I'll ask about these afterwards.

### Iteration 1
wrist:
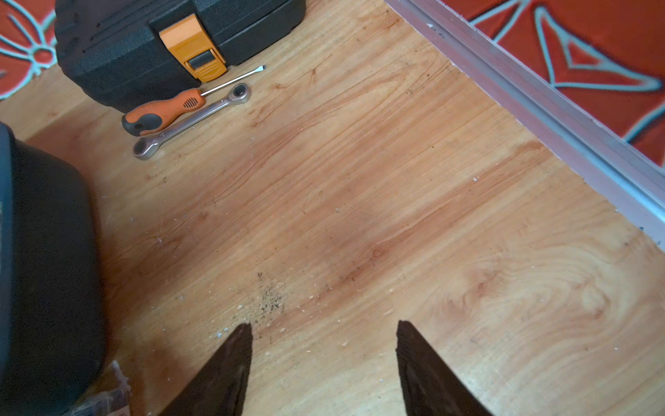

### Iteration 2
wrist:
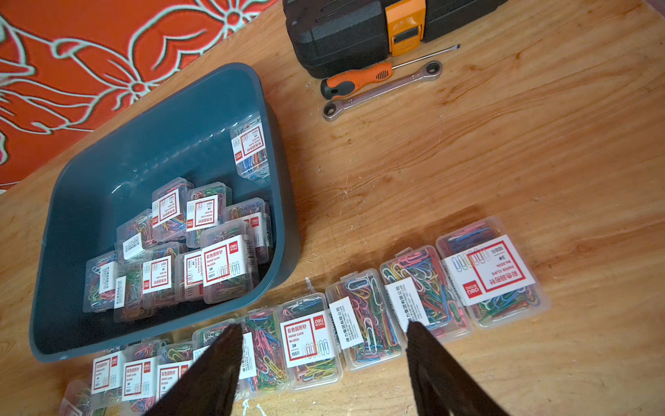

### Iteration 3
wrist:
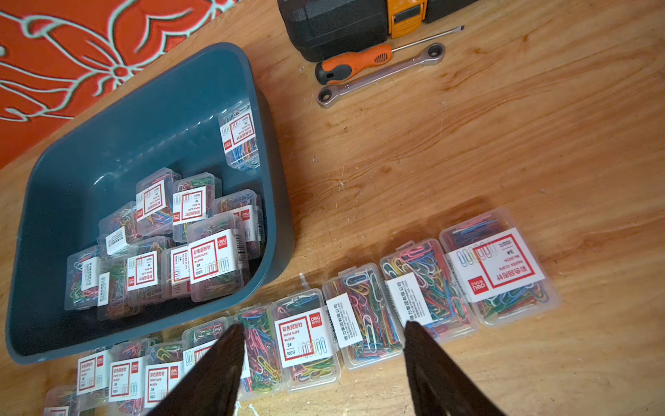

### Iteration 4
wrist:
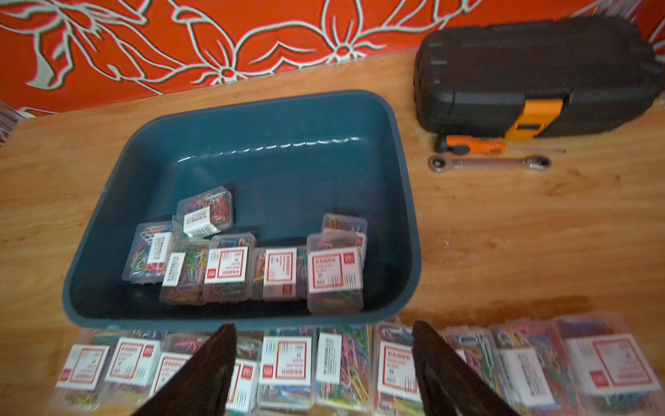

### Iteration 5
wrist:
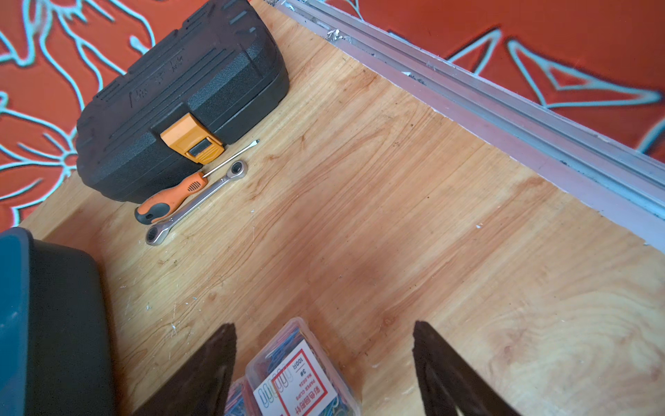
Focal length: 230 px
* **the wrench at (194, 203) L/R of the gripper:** left
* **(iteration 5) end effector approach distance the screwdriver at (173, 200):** 6.6 inches
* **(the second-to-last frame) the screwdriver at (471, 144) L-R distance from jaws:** 7.2 inches right
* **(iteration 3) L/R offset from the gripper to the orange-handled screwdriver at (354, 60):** 1.1 inches right
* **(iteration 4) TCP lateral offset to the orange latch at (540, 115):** 9.6 inches right
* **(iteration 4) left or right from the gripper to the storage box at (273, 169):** left
